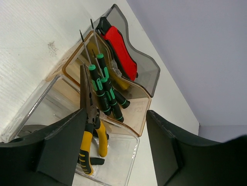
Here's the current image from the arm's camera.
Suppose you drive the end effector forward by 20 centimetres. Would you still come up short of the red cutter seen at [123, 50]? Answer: No.
